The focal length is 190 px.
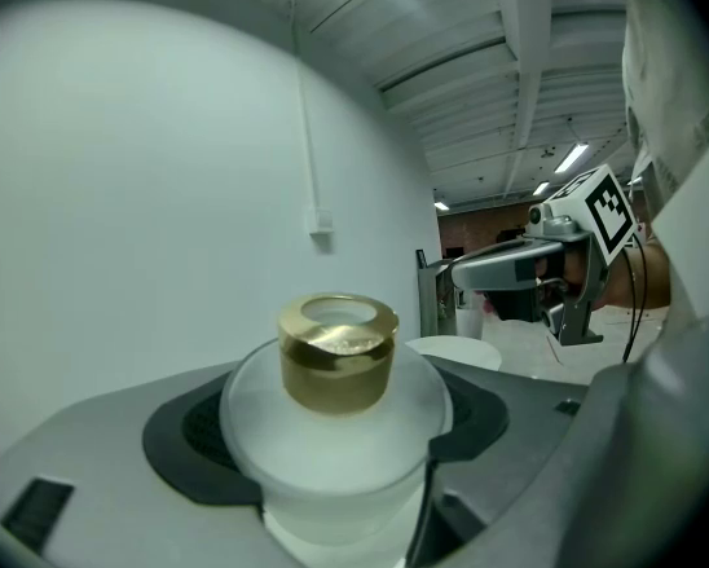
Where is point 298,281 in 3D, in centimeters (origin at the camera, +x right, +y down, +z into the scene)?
(-17.6, -0.7, 59.5)

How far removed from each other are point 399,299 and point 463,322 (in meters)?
1.077

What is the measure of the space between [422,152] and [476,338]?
2.063 m

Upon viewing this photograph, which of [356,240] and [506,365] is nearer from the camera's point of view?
[356,240]

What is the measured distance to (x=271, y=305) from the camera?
518 mm

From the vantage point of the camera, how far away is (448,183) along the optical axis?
3.874m

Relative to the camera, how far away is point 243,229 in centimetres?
44.6

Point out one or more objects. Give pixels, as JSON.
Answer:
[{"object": "jar", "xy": [337, 384]}]

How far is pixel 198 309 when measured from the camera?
1.177 ft

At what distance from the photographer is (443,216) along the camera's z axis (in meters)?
6.167

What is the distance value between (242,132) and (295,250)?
396mm

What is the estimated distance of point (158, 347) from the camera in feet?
0.928

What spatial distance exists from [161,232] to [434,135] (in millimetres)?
2863

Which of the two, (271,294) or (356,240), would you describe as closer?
(271,294)

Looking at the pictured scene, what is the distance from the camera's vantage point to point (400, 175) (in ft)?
4.359

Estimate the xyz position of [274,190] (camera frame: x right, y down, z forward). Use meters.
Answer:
(-0.236, -0.280, 0.516)

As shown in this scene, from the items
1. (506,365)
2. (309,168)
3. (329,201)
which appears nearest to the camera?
(309,168)

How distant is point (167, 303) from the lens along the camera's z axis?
0.993 feet
